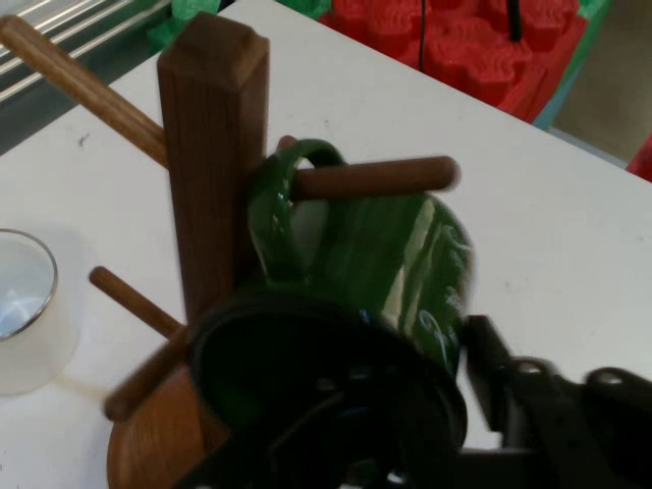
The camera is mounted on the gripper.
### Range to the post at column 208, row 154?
17.8 centimeters

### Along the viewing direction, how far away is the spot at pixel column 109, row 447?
38.4 centimeters

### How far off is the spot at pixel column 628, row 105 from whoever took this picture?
156.3 centimeters

